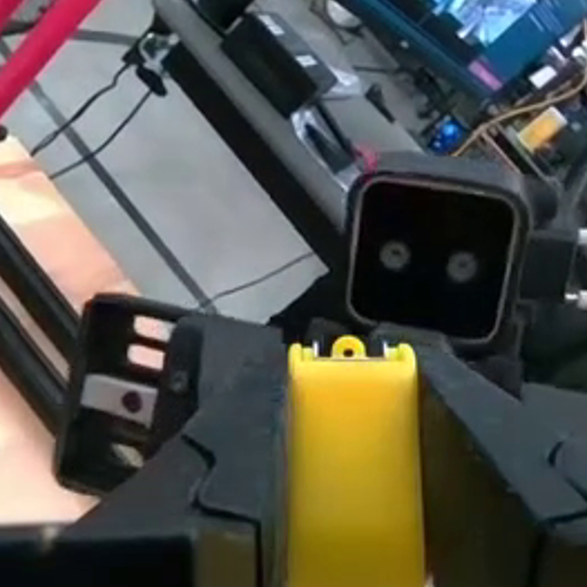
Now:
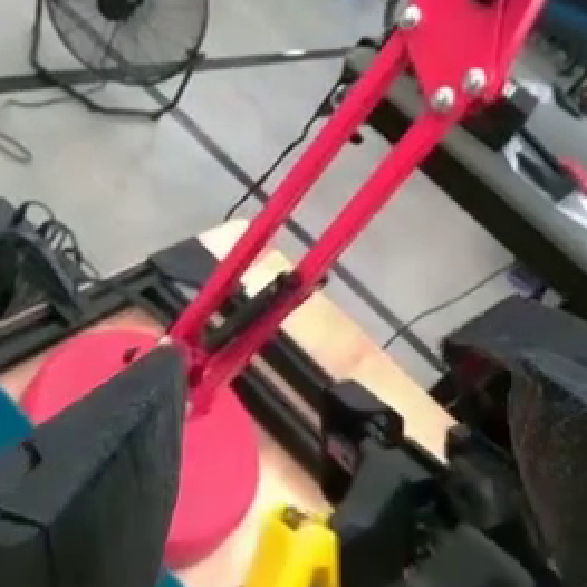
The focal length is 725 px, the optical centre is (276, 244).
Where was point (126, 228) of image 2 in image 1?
out of view
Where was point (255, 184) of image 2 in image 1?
[95, 158]
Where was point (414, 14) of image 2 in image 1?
out of view
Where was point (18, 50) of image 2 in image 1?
out of view
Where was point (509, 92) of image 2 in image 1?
[306, 63]
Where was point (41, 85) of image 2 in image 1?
out of view
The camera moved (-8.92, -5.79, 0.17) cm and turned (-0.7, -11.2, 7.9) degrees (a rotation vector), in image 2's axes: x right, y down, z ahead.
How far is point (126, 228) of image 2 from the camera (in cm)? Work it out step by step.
In image 1: out of view, so can't triangulate
Depth by eye ≈ 200.1 cm
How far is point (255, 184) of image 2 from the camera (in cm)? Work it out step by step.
In image 1: (95, 158)
Lens distortion: small
Without the rotation = (95, 158) rotated by (0.7, 11.2, -7.9) degrees = (229, 167)
Shift in x = 229 − 255 = -26 px
Pixels from centre = 229 − 276 = -47 px
Depth = (focal length × move right − pixels from centre × move ahead) / shift = (725 × (-8.92) − (-47) × 0.17) / (-26) = (-6467 − (-7.99)) / (-26) = -6459.01 / (-26) = 248.4 cm
